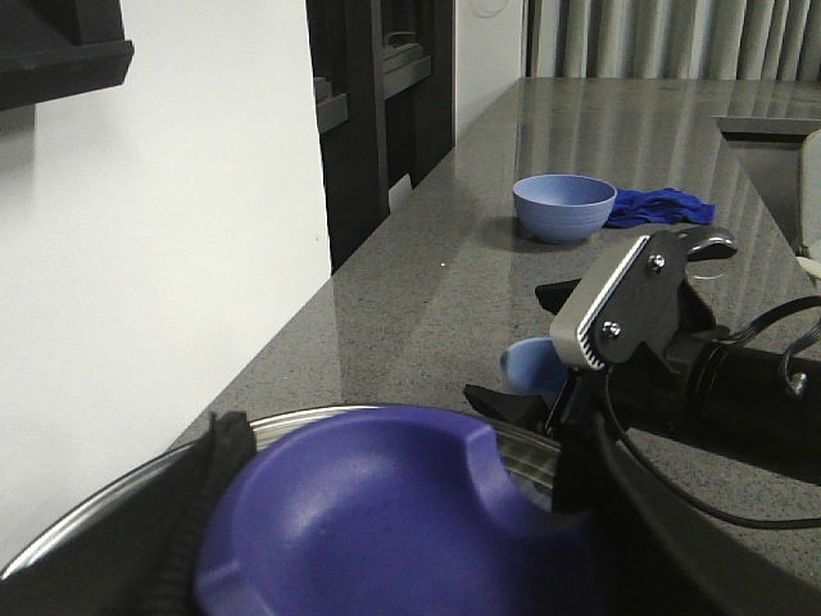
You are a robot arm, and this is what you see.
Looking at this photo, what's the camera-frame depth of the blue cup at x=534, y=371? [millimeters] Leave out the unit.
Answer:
475
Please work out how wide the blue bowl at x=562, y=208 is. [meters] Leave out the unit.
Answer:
0.126
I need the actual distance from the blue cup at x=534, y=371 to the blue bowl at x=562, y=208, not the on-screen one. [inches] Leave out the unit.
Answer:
16.2
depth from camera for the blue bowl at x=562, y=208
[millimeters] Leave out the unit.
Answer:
836
